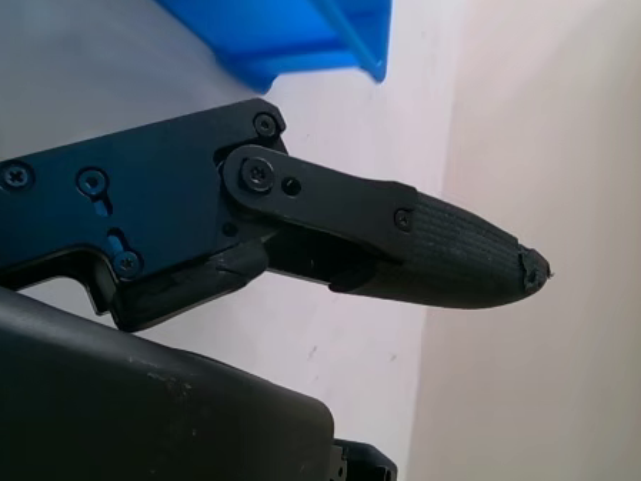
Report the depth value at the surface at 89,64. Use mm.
roughly 217mm
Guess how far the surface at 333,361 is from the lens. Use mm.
roughly 441mm
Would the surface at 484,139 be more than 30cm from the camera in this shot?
yes
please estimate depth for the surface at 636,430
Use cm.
roughly 51.5cm
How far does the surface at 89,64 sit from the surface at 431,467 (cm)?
roughly 51.5cm
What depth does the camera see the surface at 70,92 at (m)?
roughly 0.210m
